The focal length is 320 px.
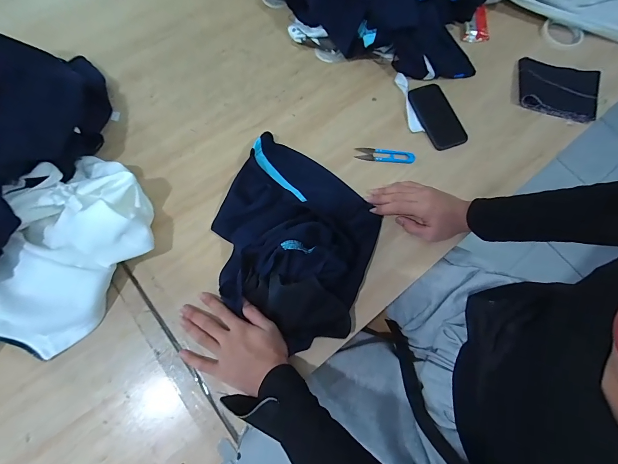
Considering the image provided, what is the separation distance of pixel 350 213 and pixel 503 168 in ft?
1.16

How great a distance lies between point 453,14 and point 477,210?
0.49 metres

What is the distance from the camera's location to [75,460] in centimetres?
46.6

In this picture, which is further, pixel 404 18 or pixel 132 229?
pixel 404 18

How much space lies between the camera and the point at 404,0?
623mm

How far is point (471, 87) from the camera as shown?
721 millimetres

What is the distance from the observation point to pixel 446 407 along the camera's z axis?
1.500 feet

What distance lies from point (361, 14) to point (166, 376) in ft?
2.47

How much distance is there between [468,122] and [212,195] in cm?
56.8

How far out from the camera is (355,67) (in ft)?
2.37

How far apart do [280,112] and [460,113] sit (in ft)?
1.30

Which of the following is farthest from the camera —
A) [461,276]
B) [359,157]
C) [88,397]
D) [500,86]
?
[500,86]

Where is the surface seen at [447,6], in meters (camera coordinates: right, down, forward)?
(0.304, -0.495, 0.698)

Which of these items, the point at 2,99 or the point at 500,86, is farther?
the point at 500,86

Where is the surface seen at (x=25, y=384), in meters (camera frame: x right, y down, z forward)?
(-0.438, 0.236, 0.492)

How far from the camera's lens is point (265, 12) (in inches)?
30.04

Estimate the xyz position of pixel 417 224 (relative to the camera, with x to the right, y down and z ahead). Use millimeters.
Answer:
(199, -14, 585)

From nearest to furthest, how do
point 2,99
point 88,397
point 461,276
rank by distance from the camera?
point 2,99 < point 88,397 < point 461,276

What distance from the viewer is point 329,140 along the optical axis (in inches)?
25.53

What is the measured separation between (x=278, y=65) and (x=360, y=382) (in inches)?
26.07

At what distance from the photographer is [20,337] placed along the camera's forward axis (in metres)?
0.49

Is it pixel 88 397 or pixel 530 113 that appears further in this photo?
pixel 530 113

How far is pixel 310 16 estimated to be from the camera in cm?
68.6
